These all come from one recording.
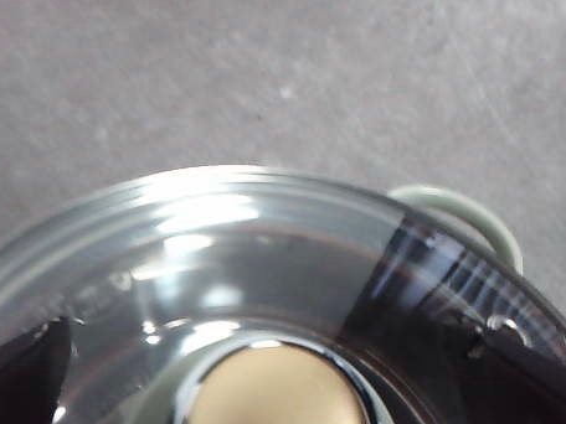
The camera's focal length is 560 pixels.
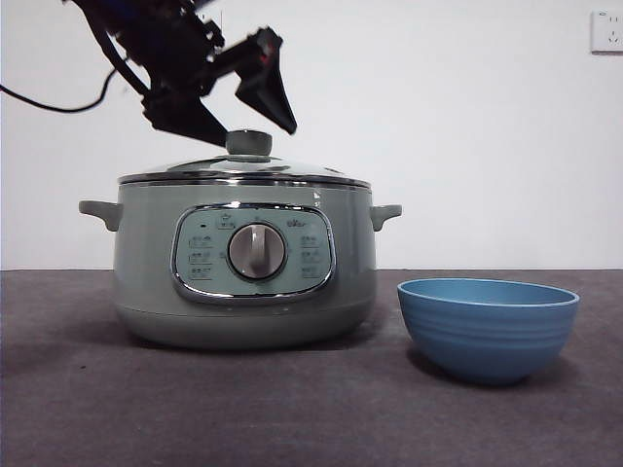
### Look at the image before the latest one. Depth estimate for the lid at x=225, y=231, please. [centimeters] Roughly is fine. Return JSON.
{"value_cm": 22}

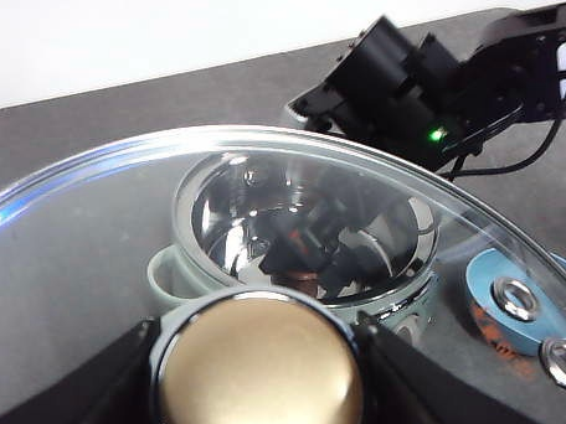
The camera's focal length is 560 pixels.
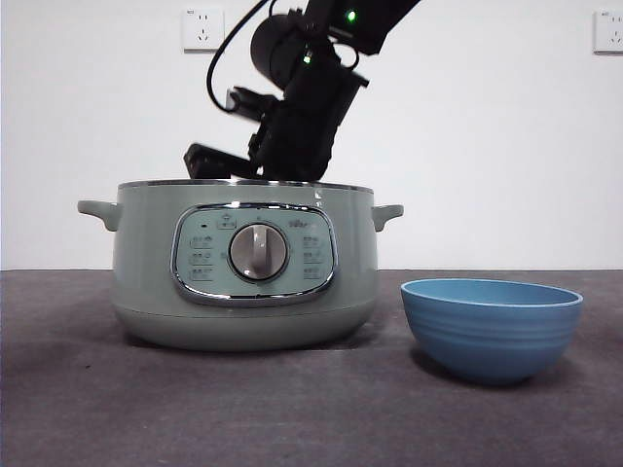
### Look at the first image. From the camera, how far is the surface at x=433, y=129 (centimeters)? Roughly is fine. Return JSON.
{"value_cm": 46}

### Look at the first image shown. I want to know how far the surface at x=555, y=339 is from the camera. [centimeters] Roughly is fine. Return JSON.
{"value_cm": 20}

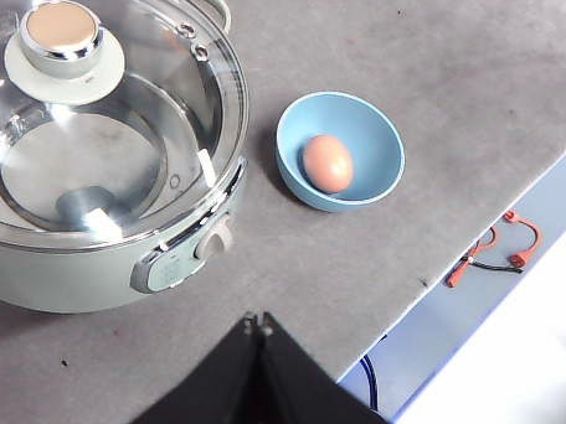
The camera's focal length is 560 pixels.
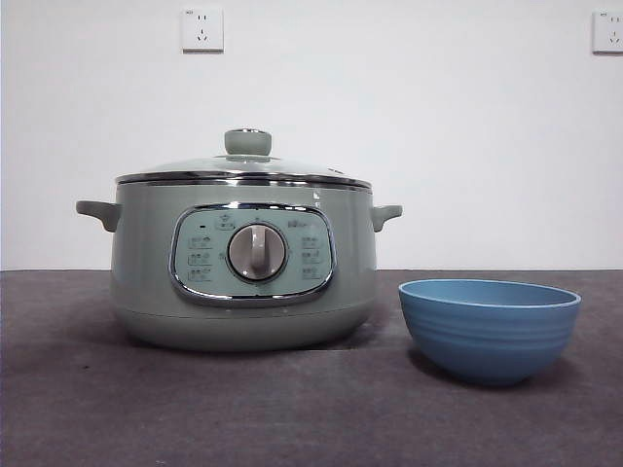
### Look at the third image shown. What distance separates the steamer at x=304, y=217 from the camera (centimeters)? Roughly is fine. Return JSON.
{"value_cm": 23}

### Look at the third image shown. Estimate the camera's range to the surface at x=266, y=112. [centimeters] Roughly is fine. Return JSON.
{"value_cm": 86}

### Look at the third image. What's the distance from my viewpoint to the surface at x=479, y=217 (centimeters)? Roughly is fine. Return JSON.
{"value_cm": 20}

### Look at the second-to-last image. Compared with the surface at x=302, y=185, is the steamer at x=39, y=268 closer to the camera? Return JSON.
{"value": true}

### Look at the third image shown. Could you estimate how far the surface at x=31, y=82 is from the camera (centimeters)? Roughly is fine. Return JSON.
{"value_cm": 85}

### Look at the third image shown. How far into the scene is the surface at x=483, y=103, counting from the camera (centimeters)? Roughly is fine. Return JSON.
{"value_cm": 40}

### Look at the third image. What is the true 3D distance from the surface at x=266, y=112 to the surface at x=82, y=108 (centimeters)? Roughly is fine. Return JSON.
{"value_cm": 28}

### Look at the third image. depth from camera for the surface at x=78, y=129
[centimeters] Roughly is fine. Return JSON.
{"value_cm": 81}

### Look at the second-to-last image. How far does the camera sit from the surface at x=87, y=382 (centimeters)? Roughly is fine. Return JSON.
{"value_cm": 42}

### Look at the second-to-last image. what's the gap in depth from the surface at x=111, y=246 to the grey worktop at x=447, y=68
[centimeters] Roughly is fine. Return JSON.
{"value_cm": 32}

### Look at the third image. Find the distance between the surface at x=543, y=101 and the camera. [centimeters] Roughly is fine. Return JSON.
{"value_cm": 39}

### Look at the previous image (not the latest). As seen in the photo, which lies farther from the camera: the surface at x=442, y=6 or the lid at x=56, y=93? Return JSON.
{"value": "surface at x=442, y=6"}

